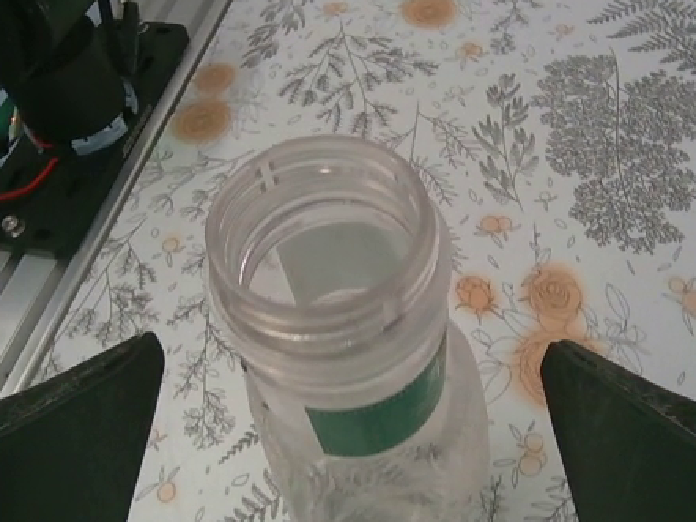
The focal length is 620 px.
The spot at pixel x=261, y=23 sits 0.457 m from the camera.
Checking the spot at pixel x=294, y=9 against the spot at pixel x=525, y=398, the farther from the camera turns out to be the spot at pixel x=294, y=9.
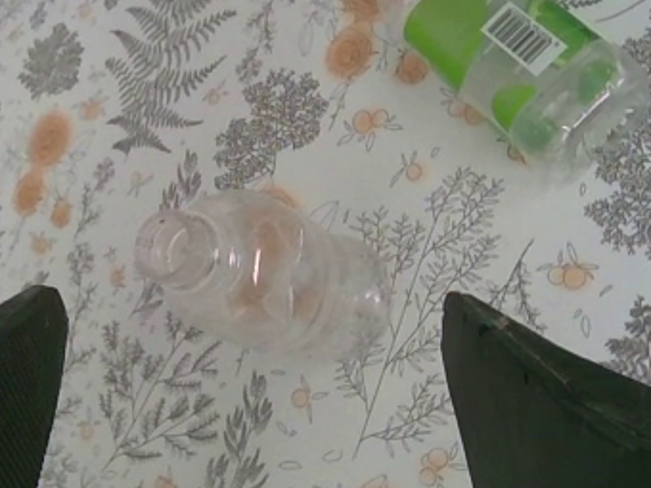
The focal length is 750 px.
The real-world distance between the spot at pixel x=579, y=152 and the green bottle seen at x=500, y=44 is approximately 0.067 m.
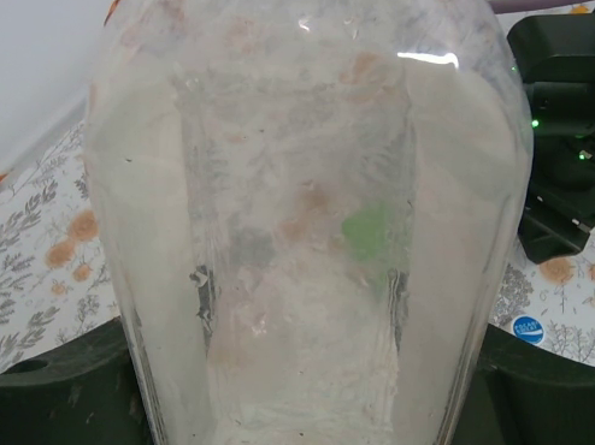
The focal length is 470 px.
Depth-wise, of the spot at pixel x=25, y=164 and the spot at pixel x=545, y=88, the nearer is the spot at pixel x=545, y=88.
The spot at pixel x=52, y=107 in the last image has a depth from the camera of 0.612 m.
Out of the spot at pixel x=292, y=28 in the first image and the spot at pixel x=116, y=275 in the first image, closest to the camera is the spot at pixel x=116, y=275 in the first image.
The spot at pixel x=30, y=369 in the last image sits 0.071 m from the camera.
